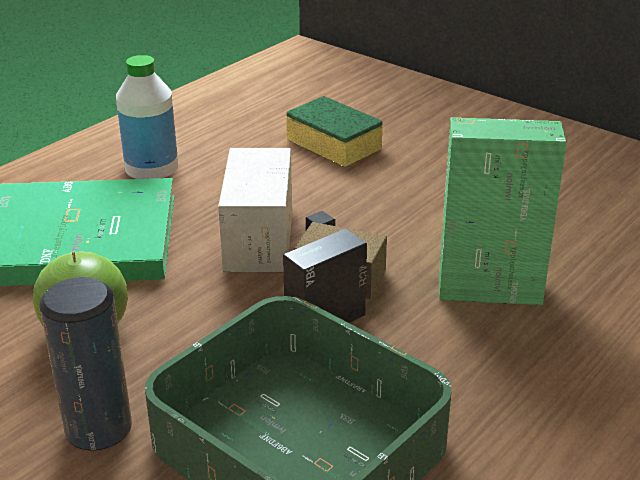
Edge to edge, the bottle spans 6 cm.
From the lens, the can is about 72 cm away.
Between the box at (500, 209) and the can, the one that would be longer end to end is the box.
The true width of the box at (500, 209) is 10 cm.
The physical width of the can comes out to 5 cm.
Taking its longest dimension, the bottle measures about 14 cm.
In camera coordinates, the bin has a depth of 81 cm.
